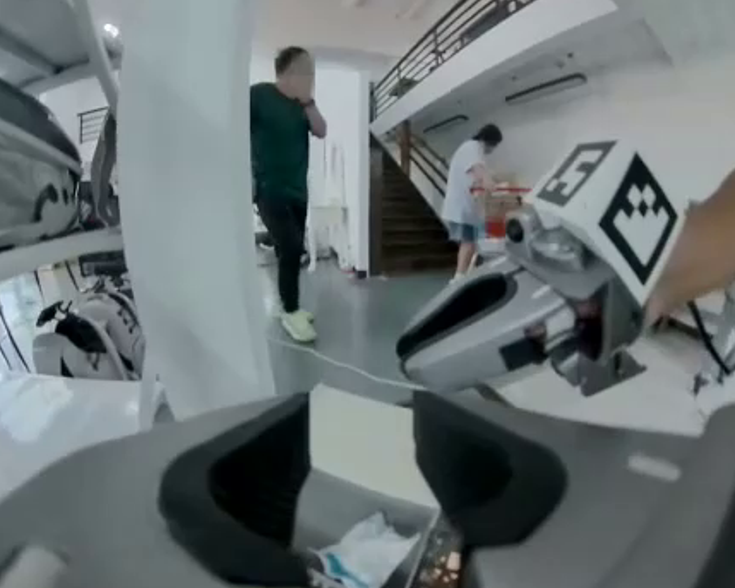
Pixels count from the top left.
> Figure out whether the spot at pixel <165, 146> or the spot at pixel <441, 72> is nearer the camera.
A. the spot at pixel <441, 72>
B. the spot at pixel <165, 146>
B. the spot at pixel <165, 146>
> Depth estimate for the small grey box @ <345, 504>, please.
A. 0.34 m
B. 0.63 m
A. 0.34 m
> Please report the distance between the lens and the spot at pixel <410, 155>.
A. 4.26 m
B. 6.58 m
A. 4.26 m
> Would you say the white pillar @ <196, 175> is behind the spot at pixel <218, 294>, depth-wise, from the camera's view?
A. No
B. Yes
A. No
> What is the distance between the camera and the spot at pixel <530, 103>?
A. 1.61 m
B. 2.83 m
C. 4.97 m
B. 2.83 m
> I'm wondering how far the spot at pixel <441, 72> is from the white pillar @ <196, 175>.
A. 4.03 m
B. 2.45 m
A. 4.03 m
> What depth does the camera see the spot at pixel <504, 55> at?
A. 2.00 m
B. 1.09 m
A. 2.00 m
